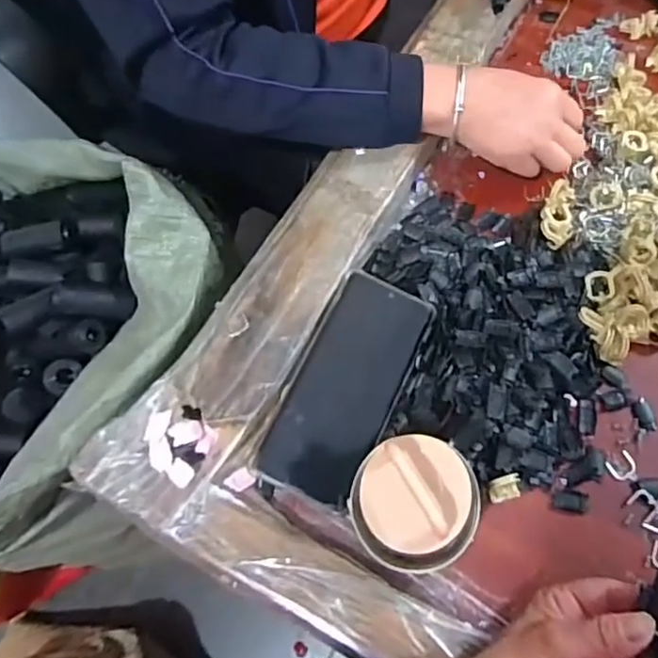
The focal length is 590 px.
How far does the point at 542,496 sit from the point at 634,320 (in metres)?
0.149

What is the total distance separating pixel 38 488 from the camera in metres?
0.467

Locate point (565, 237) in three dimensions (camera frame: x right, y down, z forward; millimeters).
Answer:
(201, -78, 470)

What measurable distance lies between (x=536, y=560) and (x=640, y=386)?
152mm

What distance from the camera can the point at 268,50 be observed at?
442mm

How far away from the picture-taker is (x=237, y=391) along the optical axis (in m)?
0.448

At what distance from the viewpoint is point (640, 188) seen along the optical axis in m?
0.467

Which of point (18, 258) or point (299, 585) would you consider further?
point (18, 258)

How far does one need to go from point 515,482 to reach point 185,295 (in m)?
0.299

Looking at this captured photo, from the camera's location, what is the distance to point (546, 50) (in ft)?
1.831

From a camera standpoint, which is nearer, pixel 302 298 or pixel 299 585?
pixel 299 585

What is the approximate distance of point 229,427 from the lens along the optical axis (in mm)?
446

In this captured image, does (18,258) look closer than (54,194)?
Yes

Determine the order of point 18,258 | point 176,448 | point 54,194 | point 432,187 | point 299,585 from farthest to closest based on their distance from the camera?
point 54,194 > point 18,258 > point 432,187 > point 176,448 > point 299,585

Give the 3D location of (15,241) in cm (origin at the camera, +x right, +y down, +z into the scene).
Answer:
(-30.2, -9.2, 61.7)

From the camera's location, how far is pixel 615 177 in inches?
19.23

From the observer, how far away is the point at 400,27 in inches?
25.93

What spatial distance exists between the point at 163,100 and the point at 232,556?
0.347 m

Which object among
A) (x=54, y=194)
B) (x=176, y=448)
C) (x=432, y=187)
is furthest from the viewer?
(x=54, y=194)

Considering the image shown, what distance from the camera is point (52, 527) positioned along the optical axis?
584 millimetres

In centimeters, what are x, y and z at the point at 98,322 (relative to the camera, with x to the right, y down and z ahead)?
(-19.7, -1.1, 55.2)

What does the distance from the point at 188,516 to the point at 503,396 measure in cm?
23.2

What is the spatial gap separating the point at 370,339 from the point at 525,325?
0.118 meters
